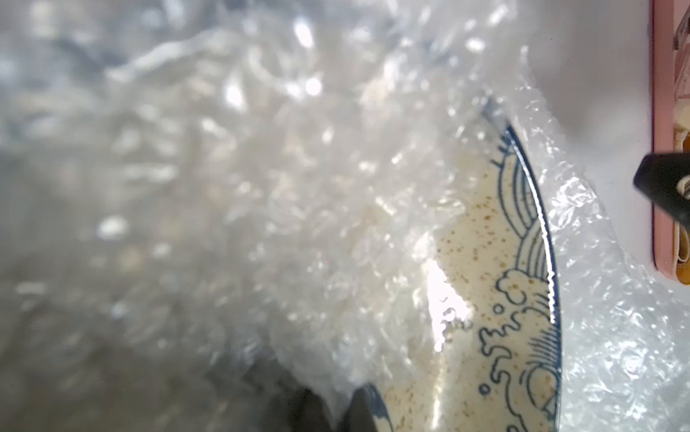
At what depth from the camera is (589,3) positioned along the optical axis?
24.5 cm

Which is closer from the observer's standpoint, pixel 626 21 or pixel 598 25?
pixel 598 25

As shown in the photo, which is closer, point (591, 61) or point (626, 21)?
point (591, 61)

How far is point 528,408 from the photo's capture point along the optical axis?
13.4 centimetres

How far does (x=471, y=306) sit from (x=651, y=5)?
0.363 m

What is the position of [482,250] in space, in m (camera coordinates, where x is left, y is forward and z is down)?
(-0.044, 0.132, 0.010)

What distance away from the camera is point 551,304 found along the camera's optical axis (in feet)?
0.439

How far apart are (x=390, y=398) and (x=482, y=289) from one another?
44 millimetres

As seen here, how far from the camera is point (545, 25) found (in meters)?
0.205

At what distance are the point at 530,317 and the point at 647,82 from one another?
0.319 m

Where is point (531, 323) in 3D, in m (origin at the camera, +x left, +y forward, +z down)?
(-0.060, 0.135, 0.031)

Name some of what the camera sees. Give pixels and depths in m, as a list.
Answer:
- plate (490, 313): 0.138 m

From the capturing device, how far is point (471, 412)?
0.453 ft

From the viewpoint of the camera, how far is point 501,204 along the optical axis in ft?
0.419

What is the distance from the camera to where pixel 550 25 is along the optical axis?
0.210 m

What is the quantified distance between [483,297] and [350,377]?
0.196 feet

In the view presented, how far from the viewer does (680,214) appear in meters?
0.179
